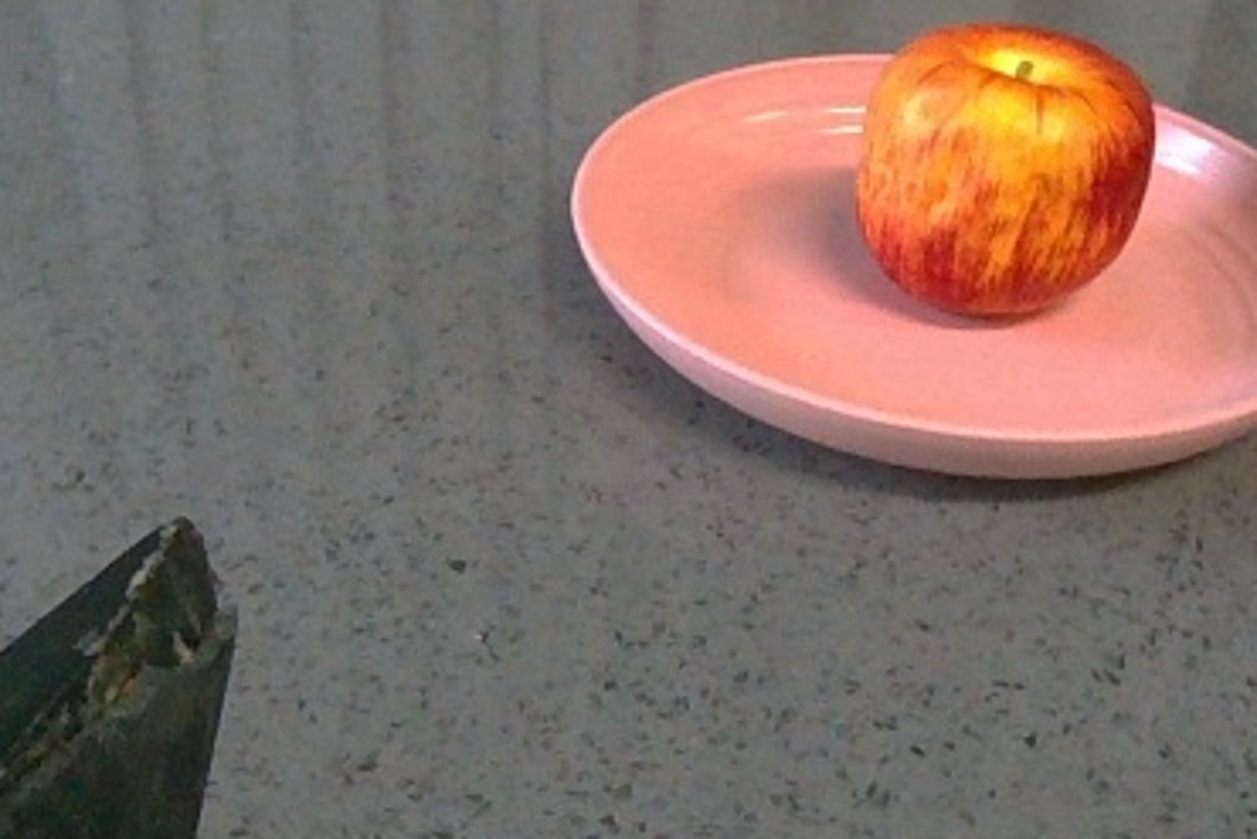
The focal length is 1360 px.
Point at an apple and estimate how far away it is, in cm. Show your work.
Pixel: (1003, 157)
Opposite edges: (857, 169), (1149, 169)
Span in the image = 1149 - 857 = 292 px
Physical span ≈ 6.7 cm
Distance from the camera = focal length · physical span / span in the image = 1360 · 6.7 / 292 = 31.2 cm
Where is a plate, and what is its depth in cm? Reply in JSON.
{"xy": [711, 198], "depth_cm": 38.3}
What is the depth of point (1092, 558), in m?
0.272
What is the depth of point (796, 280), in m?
0.355
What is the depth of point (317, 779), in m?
0.222
